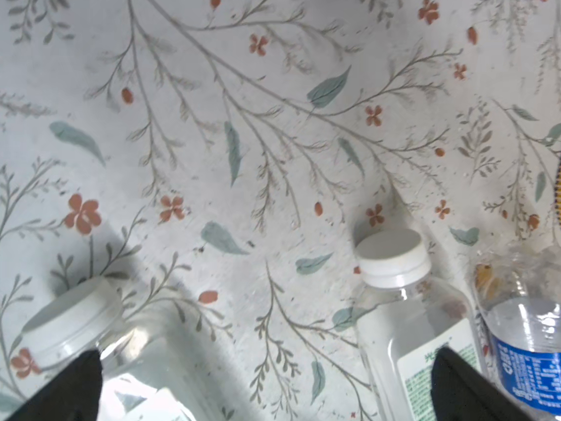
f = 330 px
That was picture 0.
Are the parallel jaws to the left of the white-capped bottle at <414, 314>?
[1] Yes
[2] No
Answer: [1] Yes
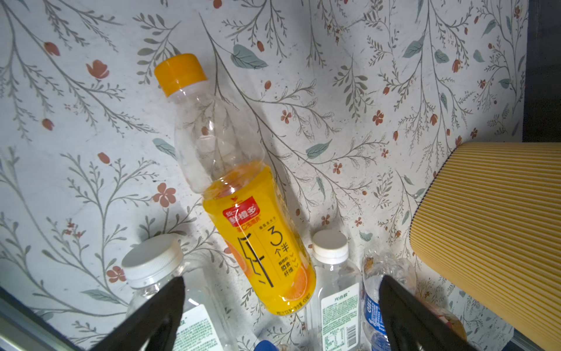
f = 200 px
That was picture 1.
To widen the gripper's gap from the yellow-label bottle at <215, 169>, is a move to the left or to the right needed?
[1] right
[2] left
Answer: [1] right
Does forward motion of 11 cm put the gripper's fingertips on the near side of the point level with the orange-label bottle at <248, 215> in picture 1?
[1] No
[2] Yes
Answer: [1] No
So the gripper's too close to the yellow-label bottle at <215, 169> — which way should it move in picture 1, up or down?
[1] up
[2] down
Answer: [2] down
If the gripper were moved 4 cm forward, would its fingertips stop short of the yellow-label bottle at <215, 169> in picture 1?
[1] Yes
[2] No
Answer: [1] Yes
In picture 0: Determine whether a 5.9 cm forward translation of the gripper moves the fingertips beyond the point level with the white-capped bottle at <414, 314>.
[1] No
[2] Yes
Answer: [1] No
